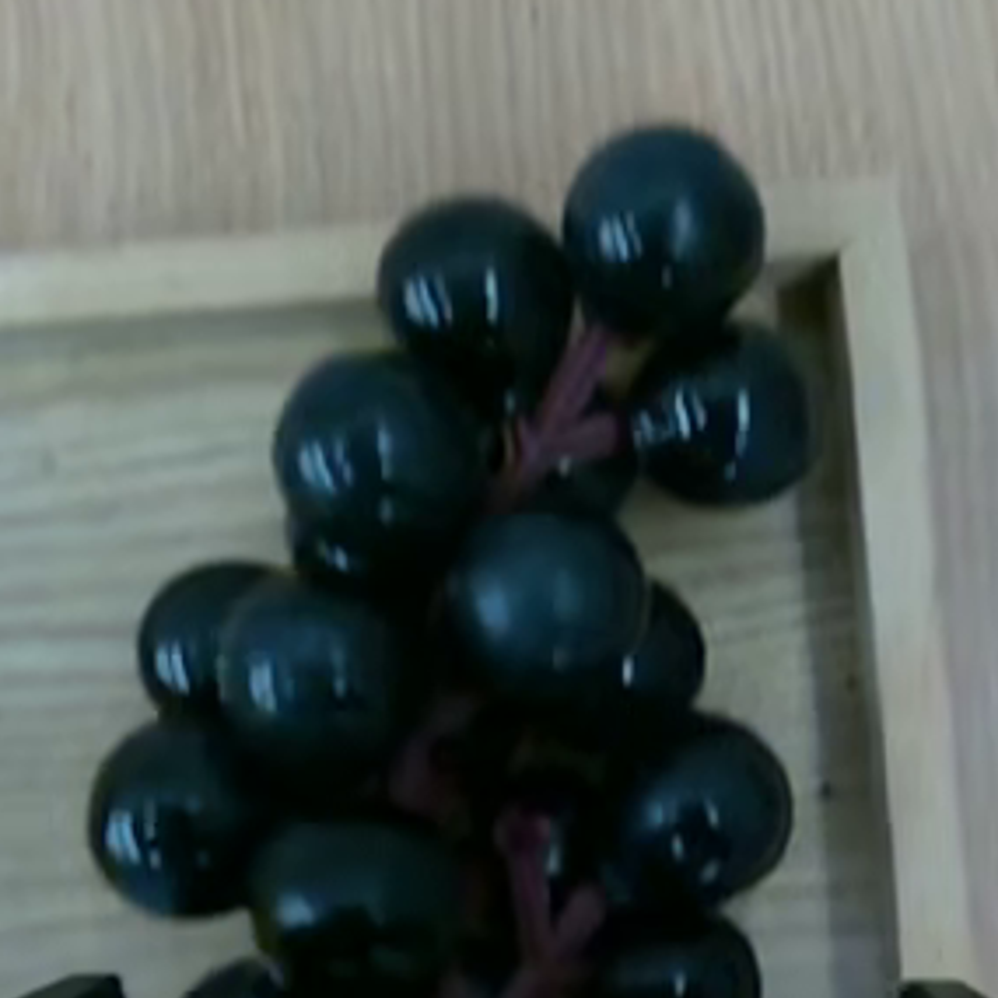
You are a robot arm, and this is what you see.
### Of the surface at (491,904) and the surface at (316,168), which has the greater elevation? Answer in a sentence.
The surface at (491,904) is higher.

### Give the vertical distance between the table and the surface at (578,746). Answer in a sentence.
It's 35 mm up.

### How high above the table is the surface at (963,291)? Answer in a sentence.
It's 0 mm up.

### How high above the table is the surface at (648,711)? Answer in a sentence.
Its height is 34 mm.

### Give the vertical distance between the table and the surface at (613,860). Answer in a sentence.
Its height is 40 mm.

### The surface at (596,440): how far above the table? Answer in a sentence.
It's 37 mm up.

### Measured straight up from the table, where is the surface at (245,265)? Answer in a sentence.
It's 24 mm up.

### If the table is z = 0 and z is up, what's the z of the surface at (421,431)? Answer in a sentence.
Its height is 48 mm.

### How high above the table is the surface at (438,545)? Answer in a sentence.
Its height is 45 mm.

